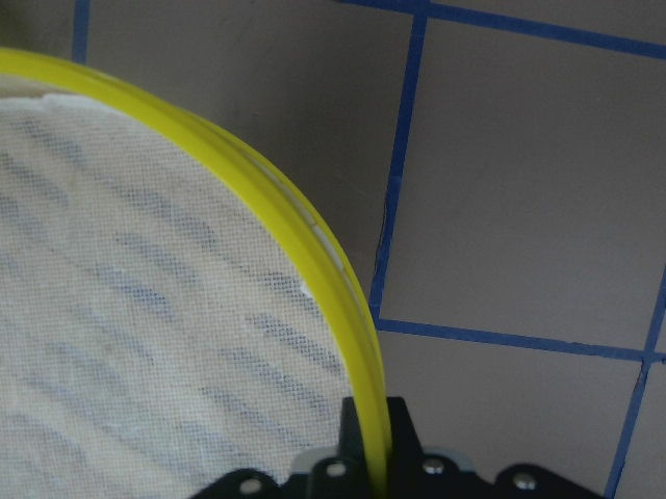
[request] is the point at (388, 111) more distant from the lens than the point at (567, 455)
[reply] No
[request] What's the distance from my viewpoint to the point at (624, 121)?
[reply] 36.7 centimetres
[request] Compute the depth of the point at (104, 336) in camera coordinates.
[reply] 15.6 centimetres
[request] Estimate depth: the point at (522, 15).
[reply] 34.9 centimetres
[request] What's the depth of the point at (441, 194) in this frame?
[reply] 37.1 centimetres
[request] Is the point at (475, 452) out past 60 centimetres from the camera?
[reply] No
